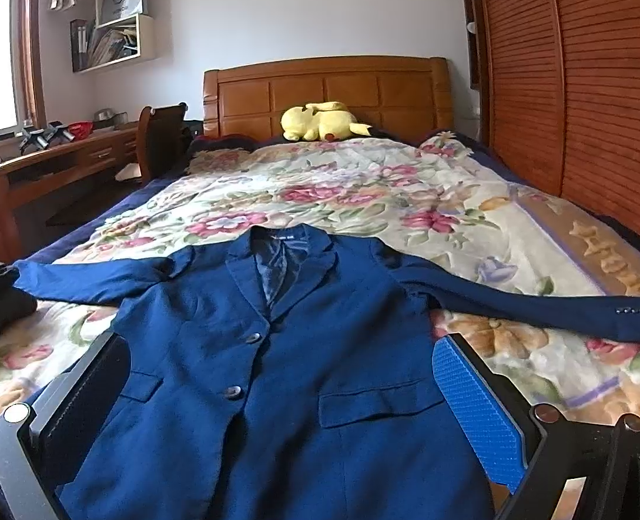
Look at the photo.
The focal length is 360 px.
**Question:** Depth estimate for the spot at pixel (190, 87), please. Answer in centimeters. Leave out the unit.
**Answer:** 192.4

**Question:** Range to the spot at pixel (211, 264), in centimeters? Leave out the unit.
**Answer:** 66.9

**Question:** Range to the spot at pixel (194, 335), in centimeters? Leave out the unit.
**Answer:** 44.7

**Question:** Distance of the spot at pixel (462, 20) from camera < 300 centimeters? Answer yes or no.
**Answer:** yes

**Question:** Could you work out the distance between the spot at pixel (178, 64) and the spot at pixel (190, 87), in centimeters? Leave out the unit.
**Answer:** 16.7

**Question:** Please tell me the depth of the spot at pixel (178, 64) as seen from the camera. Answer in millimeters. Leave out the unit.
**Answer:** 1861

